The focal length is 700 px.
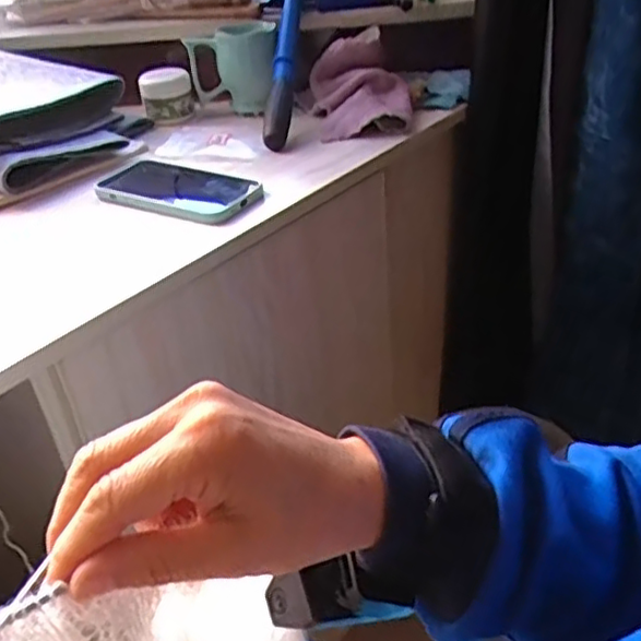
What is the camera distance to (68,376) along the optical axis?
52.2cm

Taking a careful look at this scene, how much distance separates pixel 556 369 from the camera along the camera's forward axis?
1.031 m

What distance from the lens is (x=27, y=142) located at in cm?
70.9

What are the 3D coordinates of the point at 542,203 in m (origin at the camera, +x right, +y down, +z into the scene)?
(0.281, -0.148, 0.892)

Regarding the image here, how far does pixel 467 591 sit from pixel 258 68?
67.7cm

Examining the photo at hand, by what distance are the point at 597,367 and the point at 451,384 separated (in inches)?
8.20

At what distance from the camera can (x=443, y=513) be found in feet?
0.914

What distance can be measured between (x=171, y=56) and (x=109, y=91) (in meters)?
0.148

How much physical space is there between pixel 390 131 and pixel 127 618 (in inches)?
24.35

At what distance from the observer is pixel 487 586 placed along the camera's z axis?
0.961 feet

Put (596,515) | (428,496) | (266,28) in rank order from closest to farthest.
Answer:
(428,496)
(596,515)
(266,28)

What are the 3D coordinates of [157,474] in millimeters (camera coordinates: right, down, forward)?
(-53, 50, 229)

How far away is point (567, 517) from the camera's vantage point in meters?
0.300

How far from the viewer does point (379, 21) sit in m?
0.827

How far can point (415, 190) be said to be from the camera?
2.722ft

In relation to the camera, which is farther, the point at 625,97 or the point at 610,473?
the point at 625,97

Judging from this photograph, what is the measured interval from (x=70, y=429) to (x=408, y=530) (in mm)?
352

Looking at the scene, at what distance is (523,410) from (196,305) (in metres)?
0.660

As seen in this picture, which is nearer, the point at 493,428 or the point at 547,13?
the point at 493,428

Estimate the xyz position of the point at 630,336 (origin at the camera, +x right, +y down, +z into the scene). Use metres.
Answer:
(0.414, 0.022, 0.940)

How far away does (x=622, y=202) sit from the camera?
78.1cm

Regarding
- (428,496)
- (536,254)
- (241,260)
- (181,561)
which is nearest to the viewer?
(181,561)

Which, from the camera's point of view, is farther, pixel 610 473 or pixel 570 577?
pixel 610 473
